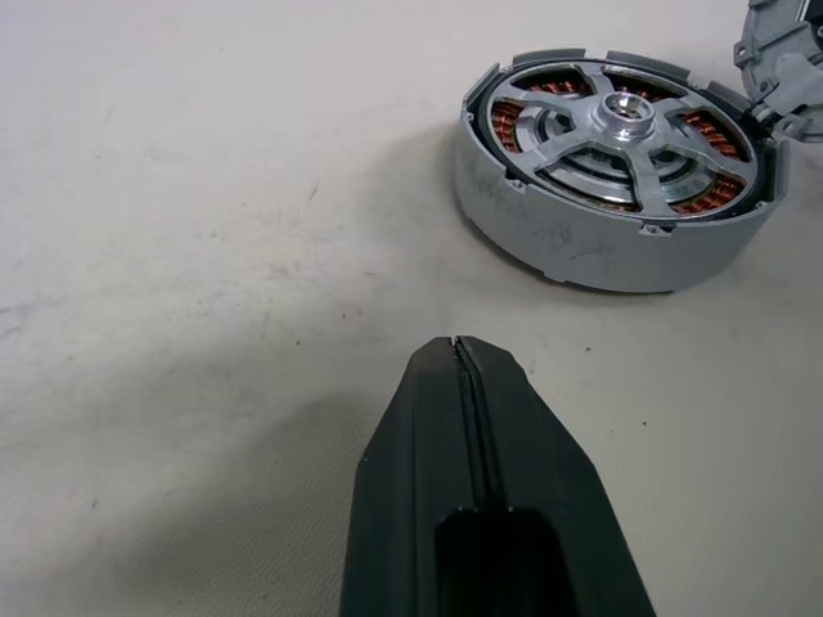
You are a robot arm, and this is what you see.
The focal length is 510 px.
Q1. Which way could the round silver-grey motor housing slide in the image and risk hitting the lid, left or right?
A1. right

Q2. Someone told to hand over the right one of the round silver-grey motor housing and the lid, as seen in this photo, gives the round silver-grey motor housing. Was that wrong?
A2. yes

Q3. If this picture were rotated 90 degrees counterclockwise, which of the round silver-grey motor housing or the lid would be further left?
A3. the lid

